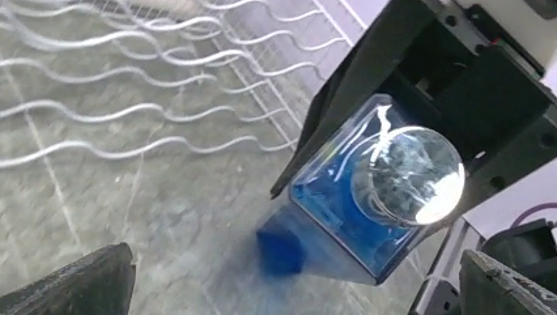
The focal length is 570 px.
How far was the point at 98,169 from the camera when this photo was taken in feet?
1.395

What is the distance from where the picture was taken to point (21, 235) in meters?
0.348

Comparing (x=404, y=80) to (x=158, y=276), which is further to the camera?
(x=158, y=276)

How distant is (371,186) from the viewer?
0.201 metres

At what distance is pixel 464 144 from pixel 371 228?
10.7 cm

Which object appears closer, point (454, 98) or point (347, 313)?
point (454, 98)

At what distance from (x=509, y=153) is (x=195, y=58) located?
42.4 cm

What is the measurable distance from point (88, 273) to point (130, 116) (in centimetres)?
38.1

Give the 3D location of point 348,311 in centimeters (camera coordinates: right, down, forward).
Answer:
(6.2, 13.5, 48.3)

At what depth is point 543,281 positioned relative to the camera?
0.425m

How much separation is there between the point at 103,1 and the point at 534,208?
1.911ft

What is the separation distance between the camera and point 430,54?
29.2 cm

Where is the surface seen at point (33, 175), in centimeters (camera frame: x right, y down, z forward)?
(-16.2, 1.3, 38.5)

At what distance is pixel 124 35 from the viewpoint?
1.811 ft

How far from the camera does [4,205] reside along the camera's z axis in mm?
356

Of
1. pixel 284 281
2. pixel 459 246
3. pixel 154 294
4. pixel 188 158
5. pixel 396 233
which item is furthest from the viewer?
pixel 459 246

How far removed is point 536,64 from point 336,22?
0.352 m

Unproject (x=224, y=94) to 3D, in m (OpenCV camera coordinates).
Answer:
(-0.056, -0.066, 0.610)

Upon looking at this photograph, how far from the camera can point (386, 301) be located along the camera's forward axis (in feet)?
1.734

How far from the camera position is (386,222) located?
0.212 m

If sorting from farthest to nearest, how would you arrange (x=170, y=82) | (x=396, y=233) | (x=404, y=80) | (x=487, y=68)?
1. (x=170, y=82)
2. (x=404, y=80)
3. (x=487, y=68)
4. (x=396, y=233)

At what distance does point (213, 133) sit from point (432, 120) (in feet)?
0.937

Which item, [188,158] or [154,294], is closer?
[154,294]
